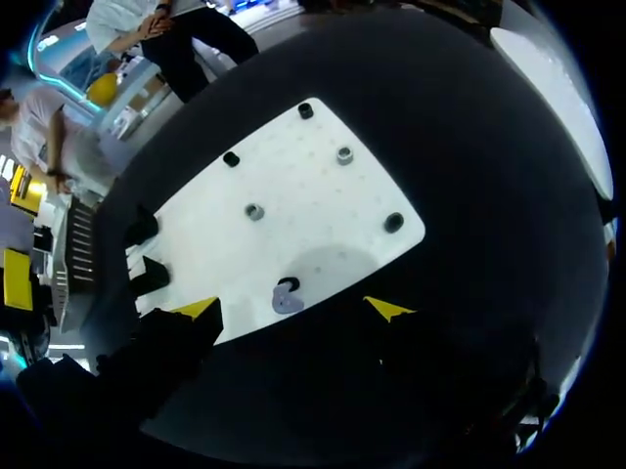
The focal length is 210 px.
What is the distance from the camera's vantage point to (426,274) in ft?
0.380

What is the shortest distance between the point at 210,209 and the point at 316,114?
125 mm

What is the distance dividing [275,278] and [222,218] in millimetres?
69

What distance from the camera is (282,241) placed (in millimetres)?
145

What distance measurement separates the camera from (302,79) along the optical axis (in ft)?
0.618

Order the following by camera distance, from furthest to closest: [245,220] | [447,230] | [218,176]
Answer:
1. [218,176]
2. [245,220]
3. [447,230]

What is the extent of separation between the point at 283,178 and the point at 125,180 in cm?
31.6

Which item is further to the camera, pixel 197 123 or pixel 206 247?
pixel 197 123

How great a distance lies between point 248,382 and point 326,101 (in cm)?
25.8

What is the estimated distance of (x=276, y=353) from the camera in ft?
0.428

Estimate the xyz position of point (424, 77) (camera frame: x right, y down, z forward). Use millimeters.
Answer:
(132, -162, 147)

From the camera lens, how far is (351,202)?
0.447 ft

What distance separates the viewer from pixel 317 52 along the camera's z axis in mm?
198

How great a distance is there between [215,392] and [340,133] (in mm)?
253

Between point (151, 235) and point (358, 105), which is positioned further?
point (151, 235)

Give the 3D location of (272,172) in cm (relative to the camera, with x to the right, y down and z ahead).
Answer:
(-2.3, -4.5, 16.0)

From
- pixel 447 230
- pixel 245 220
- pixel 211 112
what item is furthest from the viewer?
pixel 211 112

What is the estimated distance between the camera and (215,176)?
0.179 meters

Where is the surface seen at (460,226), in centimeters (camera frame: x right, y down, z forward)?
(11.2, -0.2, 11.5)

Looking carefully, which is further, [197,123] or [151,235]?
[197,123]

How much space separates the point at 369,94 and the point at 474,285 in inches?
7.34

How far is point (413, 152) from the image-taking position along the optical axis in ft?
0.446

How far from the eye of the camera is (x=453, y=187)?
0.398 feet
